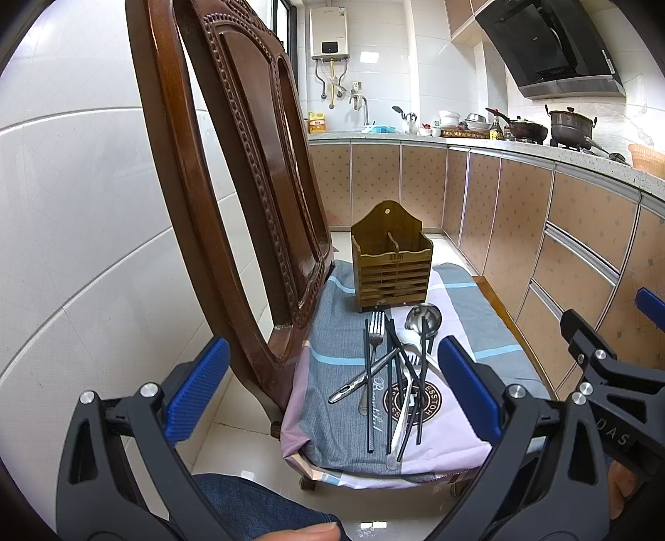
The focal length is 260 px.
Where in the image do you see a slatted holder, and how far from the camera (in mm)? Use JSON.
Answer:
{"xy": [391, 275], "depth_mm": 426}

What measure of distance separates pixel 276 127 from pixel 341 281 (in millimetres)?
349

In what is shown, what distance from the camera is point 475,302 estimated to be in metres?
0.431

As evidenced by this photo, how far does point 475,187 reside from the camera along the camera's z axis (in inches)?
48.96

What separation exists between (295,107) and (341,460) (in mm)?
542

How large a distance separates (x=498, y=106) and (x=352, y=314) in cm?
204.3

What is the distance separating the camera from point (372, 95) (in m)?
1.882

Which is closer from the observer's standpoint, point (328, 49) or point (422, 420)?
point (422, 420)

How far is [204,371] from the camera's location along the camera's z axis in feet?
0.265

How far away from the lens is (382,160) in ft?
5.647

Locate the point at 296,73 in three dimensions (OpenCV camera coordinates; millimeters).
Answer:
(-330, -1765, 1846)

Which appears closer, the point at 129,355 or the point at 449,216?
the point at 129,355

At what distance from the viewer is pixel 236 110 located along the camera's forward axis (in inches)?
7.58

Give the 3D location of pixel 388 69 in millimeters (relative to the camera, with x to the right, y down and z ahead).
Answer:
(499, -1744, 1737)

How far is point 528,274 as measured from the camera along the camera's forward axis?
0.779m

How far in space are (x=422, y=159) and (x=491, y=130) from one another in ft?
1.932

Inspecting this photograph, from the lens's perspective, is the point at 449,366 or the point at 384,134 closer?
the point at 449,366

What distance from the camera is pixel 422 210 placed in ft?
6.087
